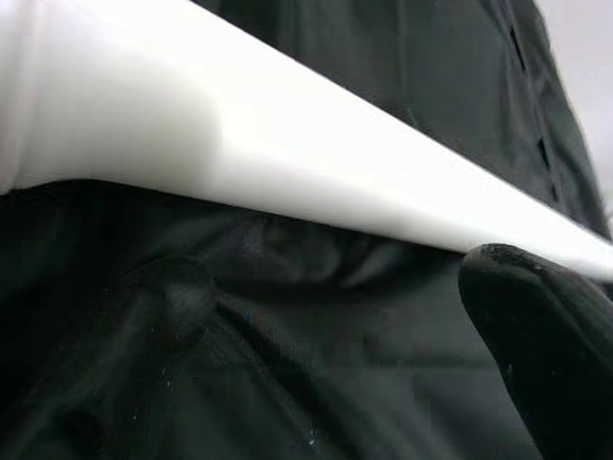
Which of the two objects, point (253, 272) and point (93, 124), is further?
point (253, 272)

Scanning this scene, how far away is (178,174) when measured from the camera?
0.095 meters

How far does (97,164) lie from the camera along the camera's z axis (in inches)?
3.41

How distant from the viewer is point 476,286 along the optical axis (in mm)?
87

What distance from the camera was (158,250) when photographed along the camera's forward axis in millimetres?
111

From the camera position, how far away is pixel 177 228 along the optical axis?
11.5 cm

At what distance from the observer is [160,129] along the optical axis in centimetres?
8.6

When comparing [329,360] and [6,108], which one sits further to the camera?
[329,360]

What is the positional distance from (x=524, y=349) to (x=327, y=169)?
0.062m

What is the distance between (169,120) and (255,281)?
2.34 inches

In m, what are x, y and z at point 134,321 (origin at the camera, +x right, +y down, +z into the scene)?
(-0.028, 0.015, 0.069)

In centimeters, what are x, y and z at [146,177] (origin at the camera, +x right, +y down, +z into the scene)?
(-3.5, -1.2, 9.4)

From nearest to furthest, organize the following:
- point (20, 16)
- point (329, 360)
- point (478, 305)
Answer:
point (20, 16) → point (478, 305) → point (329, 360)

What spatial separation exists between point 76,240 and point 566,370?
103 millimetres

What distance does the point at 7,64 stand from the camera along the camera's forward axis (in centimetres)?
6.5

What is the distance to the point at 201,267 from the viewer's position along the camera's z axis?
9.1 cm

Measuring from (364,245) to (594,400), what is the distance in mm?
94
